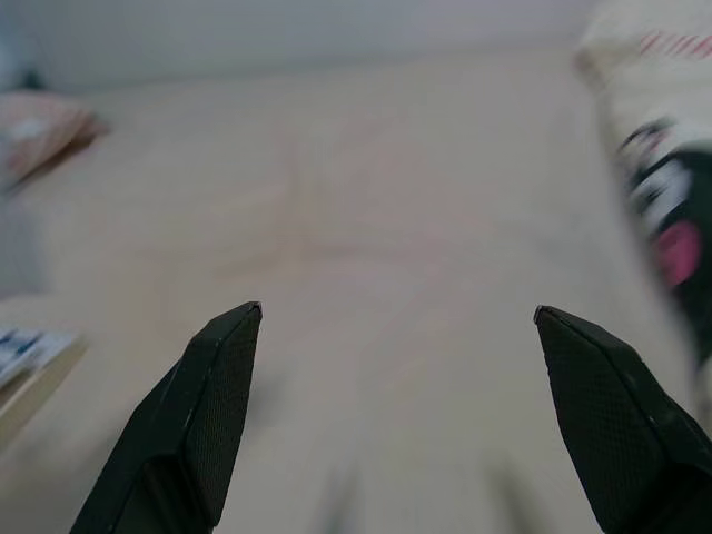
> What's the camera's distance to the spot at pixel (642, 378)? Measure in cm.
7.6 cm
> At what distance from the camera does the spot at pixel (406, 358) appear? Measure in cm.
27.5 cm
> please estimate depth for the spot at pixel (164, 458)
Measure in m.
0.064 m
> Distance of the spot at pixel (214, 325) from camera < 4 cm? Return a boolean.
false
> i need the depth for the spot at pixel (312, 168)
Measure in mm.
512 mm
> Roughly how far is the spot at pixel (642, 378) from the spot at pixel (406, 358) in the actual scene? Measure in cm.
20.3 cm
